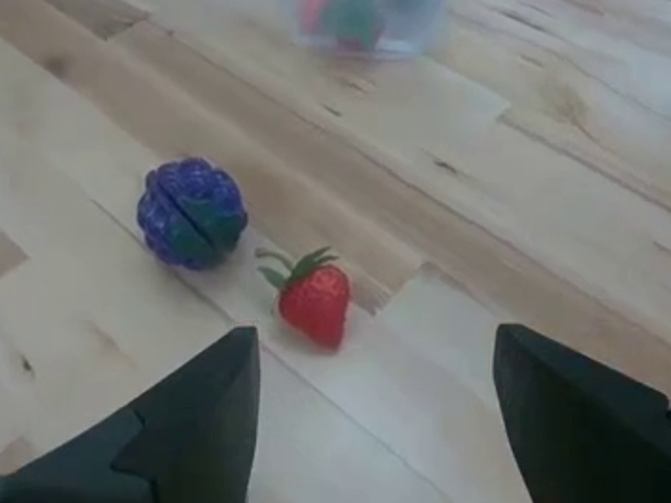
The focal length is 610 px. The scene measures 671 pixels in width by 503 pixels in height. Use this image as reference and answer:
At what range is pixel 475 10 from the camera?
1.444 feet

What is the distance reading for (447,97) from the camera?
1.253 ft

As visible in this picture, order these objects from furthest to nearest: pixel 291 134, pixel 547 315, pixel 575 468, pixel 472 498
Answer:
pixel 291 134 > pixel 547 315 > pixel 472 498 > pixel 575 468

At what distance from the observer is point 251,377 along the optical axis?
3.69 inches

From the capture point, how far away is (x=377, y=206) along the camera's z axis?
328 millimetres

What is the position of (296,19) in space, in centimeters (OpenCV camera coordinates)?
(-2.5, -14.6, 38.3)

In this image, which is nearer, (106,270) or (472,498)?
(472,498)

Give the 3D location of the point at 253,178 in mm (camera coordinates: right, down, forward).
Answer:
(-45, -40, 335)

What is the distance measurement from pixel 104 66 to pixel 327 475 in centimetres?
28.9

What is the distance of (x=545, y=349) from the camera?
9.3 cm

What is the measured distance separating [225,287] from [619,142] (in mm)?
247

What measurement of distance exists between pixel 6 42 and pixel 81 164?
133 millimetres

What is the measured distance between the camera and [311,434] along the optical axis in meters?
0.254

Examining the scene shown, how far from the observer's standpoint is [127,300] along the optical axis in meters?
0.286

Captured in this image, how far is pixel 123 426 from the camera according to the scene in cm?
6.8

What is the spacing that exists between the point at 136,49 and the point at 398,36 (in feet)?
0.560

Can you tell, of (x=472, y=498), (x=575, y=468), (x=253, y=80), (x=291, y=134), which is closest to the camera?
(x=575, y=468)

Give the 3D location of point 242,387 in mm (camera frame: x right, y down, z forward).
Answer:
(-14, 20, 88)

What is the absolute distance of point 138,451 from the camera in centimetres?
6.3

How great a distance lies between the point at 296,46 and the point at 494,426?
272 millimetres

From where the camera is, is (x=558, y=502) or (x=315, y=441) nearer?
(x=558, y=502)

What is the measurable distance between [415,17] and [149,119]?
0.559 feet
